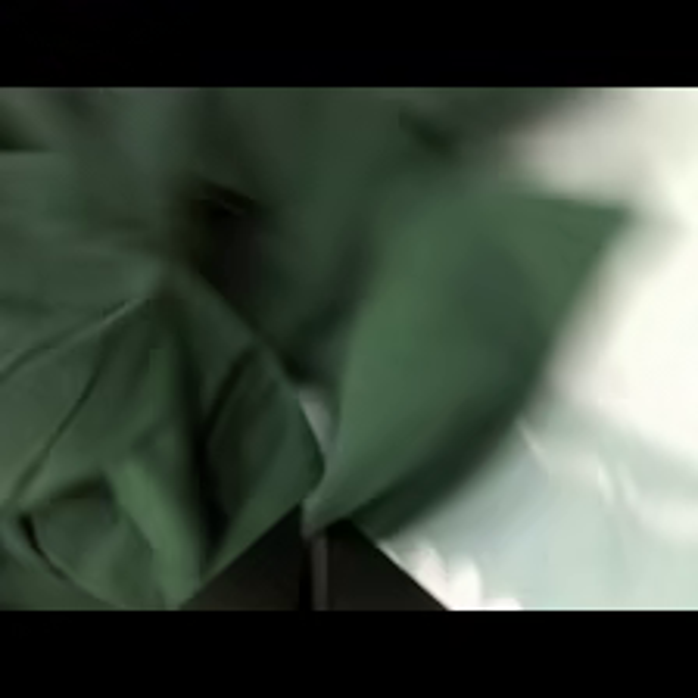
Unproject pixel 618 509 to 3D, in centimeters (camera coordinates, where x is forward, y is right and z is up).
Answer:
(22.9, 10.1, -3.9)

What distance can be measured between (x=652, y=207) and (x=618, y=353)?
4.3cm

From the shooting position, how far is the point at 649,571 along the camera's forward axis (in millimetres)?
229

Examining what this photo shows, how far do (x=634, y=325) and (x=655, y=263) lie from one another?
0.019 m

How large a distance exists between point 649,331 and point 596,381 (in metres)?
0.023

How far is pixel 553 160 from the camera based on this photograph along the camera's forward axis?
0.717ft

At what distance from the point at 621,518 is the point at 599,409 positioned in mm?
36

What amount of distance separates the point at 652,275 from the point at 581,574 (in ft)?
0.340

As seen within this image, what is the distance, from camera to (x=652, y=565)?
0.227m

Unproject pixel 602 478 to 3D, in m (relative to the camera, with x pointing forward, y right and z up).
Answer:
(0.230, 0.096, -0.029)

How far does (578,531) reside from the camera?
0.789 feet

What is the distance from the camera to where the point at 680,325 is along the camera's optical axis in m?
0.202

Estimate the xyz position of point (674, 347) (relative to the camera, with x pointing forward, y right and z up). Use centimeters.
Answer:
(20.5, 10.6, 1.2)

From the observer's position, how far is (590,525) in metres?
0.237

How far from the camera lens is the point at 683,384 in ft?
0.671

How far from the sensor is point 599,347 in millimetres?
221

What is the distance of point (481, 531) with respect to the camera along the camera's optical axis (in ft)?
0.870
